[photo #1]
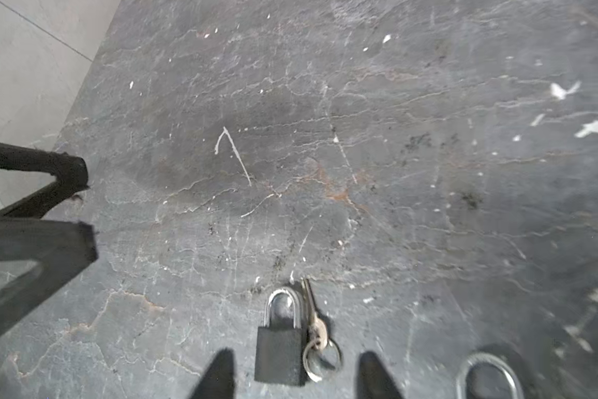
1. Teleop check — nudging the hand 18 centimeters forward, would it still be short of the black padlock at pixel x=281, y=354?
No.
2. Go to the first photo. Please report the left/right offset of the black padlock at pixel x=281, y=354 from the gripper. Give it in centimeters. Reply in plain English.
0.7 centimeters left to line up with the black padlock at pixel x=281, y=354.
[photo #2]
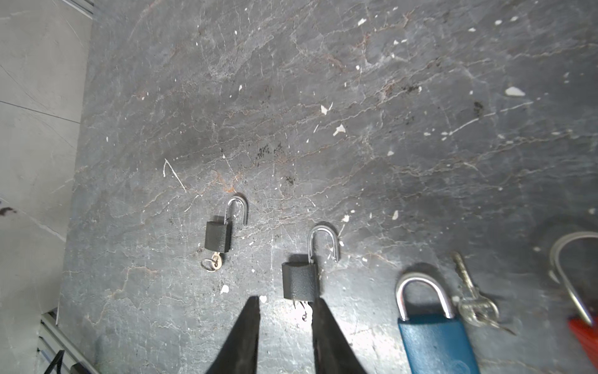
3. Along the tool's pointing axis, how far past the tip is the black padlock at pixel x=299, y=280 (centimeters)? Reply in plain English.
It's 6.4 centimeters.
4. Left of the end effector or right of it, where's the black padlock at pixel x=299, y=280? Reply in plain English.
Right!
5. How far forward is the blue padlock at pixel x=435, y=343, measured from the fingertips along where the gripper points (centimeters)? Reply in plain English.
1.3 centimeters in the pointing direction.
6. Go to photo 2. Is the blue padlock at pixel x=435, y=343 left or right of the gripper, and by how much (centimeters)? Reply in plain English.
It comes to 9.5 centimeters right.
